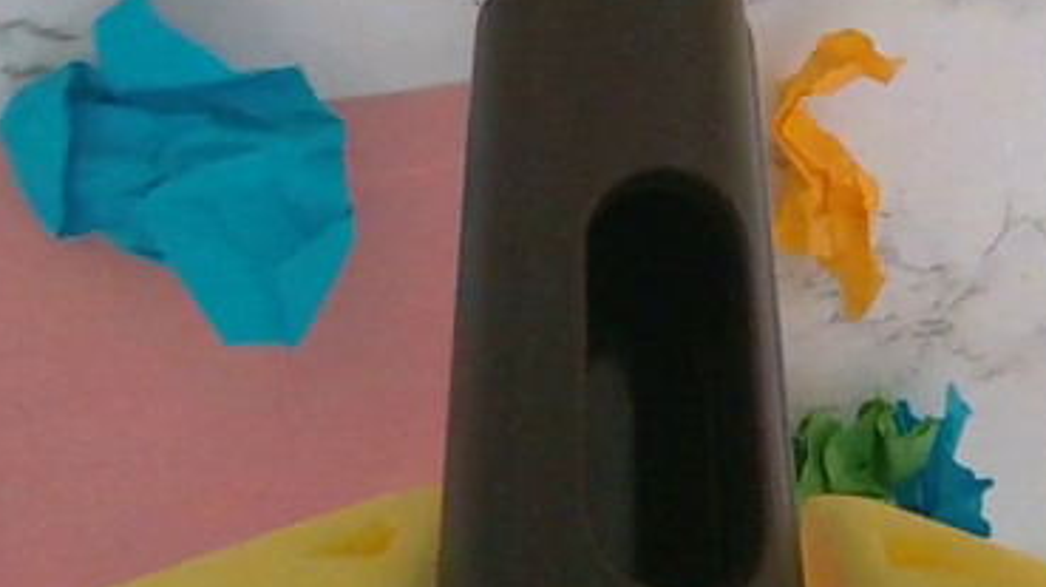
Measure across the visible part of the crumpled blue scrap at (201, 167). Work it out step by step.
Physical span ≈ 5.8 cm
Endpoints: (48, 71), (348, 260)
Span in pixels = √((348 - 48)² + (260 - 71)²) = 355 px
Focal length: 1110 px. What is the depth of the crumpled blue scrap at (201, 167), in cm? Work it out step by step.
Distance = focal length · physical span / span in pixels = 1110 · 5.8 / 355 = 18.1 cm
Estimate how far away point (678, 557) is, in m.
0.080
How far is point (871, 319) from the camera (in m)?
0.280
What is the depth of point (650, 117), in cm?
8.1
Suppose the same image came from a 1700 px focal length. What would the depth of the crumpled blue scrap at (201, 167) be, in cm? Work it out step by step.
Distance = focal length · physical span / span in pixels = 1700 · 5.8 / 355 = 27.8 cm
